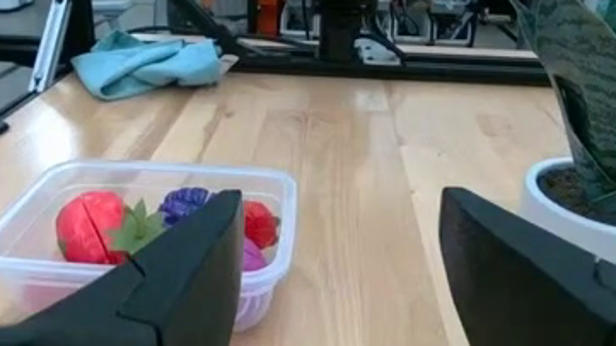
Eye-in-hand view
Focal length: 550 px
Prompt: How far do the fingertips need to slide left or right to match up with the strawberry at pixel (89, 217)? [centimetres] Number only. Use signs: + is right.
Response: -13.3

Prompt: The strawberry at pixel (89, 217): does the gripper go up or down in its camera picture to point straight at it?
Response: down

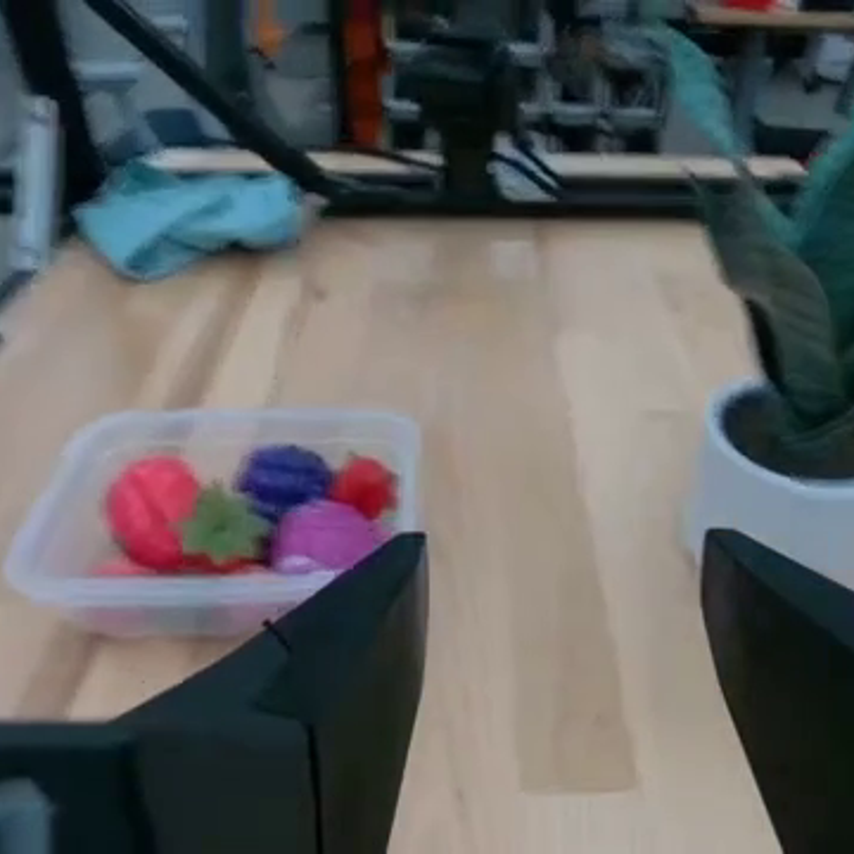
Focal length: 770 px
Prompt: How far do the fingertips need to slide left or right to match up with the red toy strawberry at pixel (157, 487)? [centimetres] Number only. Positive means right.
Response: -16.9

